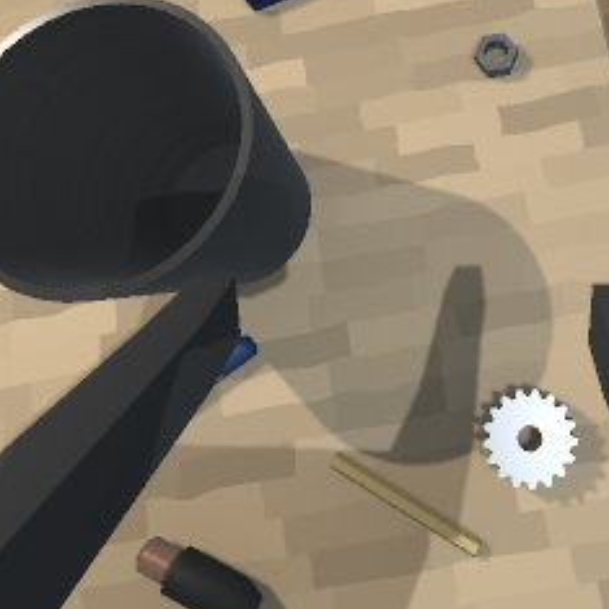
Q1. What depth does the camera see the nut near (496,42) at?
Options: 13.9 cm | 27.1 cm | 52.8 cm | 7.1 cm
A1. 27.1 cm

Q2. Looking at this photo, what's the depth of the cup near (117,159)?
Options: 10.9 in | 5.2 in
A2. 10.9 in

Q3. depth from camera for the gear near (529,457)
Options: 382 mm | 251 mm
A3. 251 mm

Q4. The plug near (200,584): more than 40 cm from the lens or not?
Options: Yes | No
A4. No

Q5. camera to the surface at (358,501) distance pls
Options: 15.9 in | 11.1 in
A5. 11.1 in

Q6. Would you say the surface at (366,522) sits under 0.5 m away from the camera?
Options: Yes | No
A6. Yes

